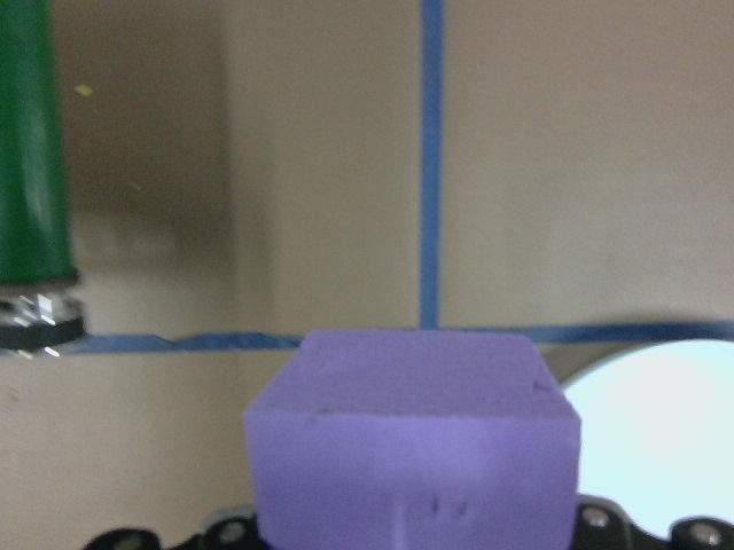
Next: depth of point [707, 298] minus depth of point [541, 504]. In inches, please. Just the number. 5.8
If I'm looking through this camera, how far away is the purple block at [413, 447], in inches? Just the number. 4.0
How far into the scene is point [397, 39], counting from the camera, in inches? Just the number. 8.7
Please report the distance between the lens and point [692, 130]. In inches, please. Just the number. 9.1
how far is it point [580, 217] to the purple block at [413, 447]
In inches, please. Just the number. 6.7
Kindly provide the distance between point [541, 504] and point [397, 39]. In inches, please. Just the number. 7.4
